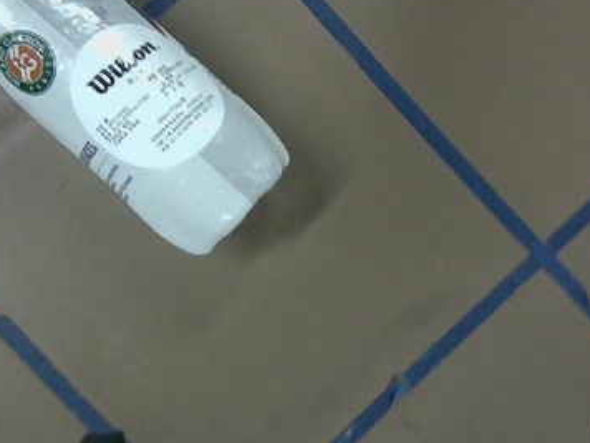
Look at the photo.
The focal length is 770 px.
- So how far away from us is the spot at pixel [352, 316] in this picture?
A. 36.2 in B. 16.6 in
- B
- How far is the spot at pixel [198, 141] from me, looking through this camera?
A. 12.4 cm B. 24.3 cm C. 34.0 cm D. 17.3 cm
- C
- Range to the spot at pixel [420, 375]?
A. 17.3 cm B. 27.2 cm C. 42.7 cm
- C
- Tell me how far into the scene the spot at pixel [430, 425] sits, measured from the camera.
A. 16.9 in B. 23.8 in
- A
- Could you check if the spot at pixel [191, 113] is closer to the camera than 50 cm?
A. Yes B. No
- A
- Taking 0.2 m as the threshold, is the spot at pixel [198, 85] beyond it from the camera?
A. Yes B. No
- A
